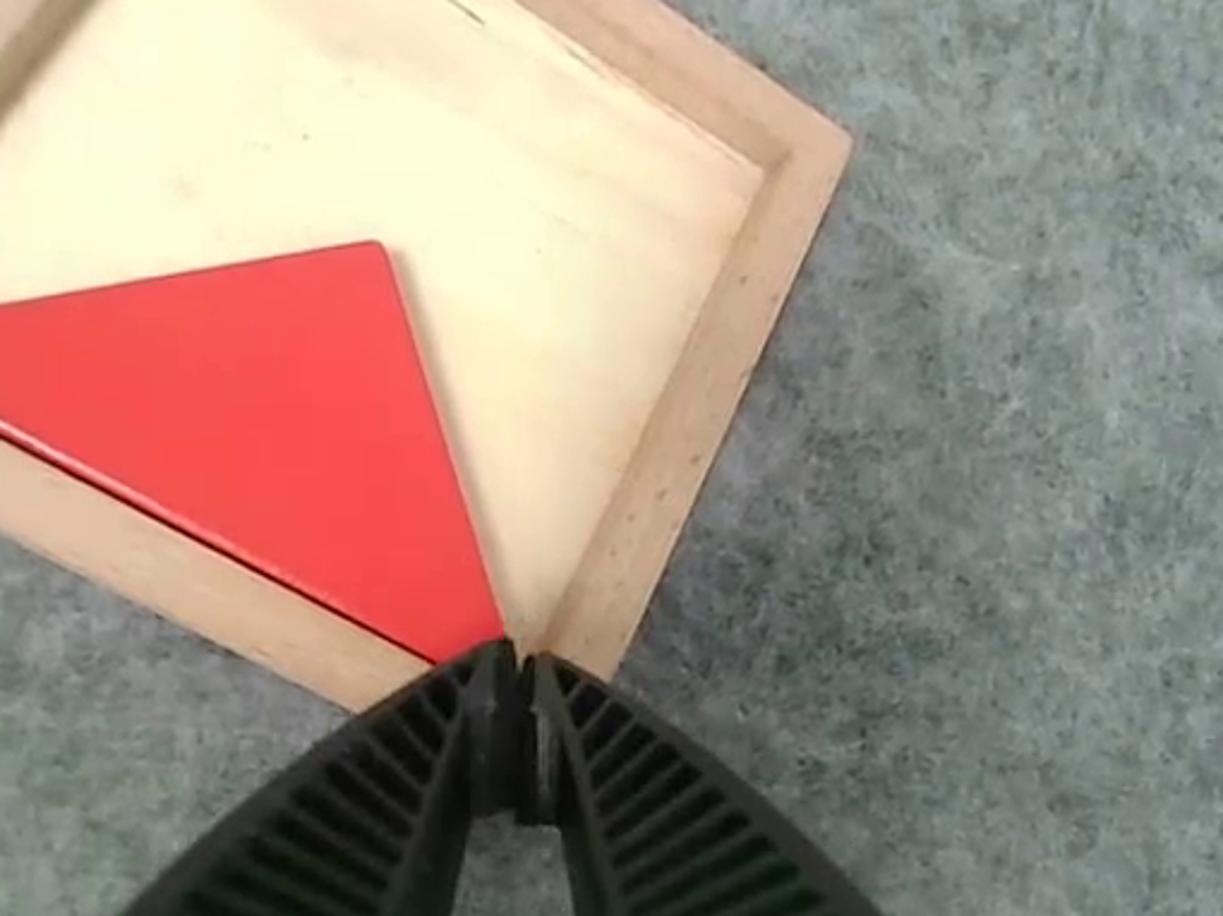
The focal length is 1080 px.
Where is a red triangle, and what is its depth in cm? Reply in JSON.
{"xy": [248, 399], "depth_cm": 14.6}
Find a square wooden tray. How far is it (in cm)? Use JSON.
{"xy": [593, 195], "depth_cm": 17.7}
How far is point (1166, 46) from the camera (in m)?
0.226
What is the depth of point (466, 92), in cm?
17.3
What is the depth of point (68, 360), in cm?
13.9
